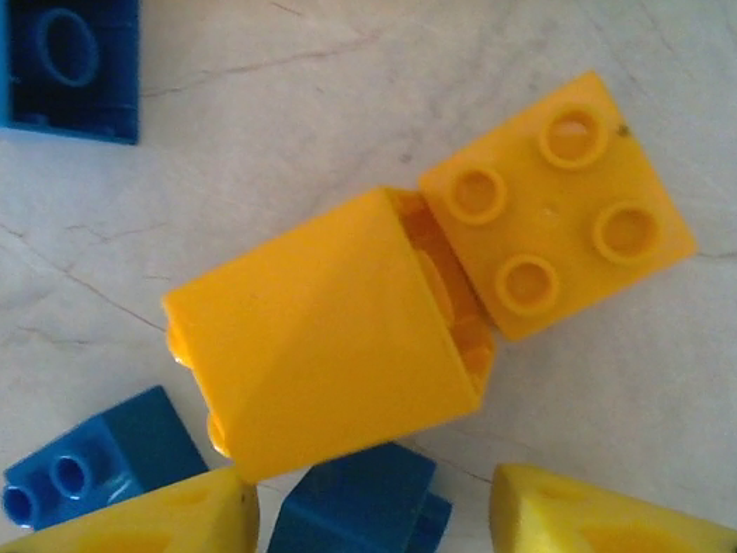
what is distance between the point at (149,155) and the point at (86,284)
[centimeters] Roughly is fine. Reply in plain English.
Approximately 3 centimetres.
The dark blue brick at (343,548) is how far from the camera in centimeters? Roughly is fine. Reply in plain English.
Around 8 centimetres.
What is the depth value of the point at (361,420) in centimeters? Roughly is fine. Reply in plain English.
It's about 7 centimetres away.
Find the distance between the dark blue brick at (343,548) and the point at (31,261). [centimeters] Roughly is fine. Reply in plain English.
Looks like 10 centimetres.
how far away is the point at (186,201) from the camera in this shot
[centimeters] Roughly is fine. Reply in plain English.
The depth is 11 centimetres.
